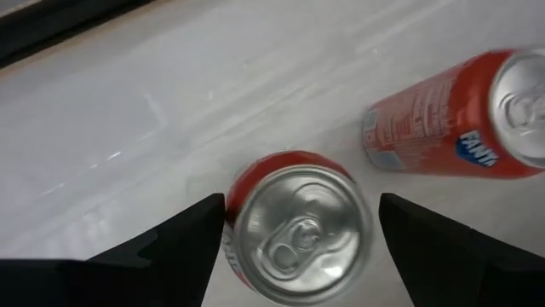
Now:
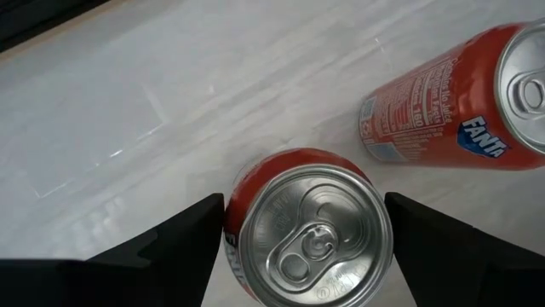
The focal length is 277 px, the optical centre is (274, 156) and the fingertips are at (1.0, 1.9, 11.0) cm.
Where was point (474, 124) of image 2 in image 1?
[470, 137]
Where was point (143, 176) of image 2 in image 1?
[142, 179]
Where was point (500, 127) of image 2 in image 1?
[493, 140]
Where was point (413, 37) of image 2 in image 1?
[414, 52]
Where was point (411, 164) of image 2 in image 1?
[412, 171]
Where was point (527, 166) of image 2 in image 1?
[518, 176]
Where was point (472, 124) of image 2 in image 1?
[468, 137]
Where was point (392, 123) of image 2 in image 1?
[395, 133]
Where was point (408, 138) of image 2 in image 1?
[409, 148]
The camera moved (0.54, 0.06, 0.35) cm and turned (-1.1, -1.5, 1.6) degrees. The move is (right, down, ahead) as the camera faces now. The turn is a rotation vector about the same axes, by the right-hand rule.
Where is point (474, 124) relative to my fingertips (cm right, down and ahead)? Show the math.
In image 1: (470, 137)
Lens distortion: small
With the camera's turn undone = (470, 137) rotated by (1.1, 1.5, -1.6) degrees = (481, 126)
Shift in x = 481 - 474 = 7 px, too small to triangulate
Depth by eye ≈ 11.0 cm
Right of the camera = (x - centre x) × depth / focal length = (474 - 274) × 11.0 / 277 = 7.9 cm
Down from the camera = (y - centre y) × depth / focal length = (124 - 156) × 11.0 / 277 = -1.3 cm
From the fingertips = (right, down, depth) - fingertips = (7.9, -1.3, 11.0) - (1.0, 1.9, 11.0) = (6.9, -3.2, 0.0) cm
Would the fingertips close on that exact spot? no
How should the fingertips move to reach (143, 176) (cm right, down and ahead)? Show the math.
In image 1: (142, 179)
Lens distortion: small
With the camera's turn undone = (142, 179) rotated by (1.1, 1.5, -1.6) degrees = (152, 177)
Shift in x = 152 - 143 = 9 px, too small to triangulate
Depth by eye ≈ 20.0 cm
Right of the camera ≈ -9.6 cm
Down from the camera ≈ 1.5 cm
From the fingertips = (right, down, depth) - fingertips = (-9.6, 1.5, 20.0) - (1.0, 1.9, 11.0) = (-10.6, -0.4, 9.0) cm
Would the fingertips close on that exact spot? no
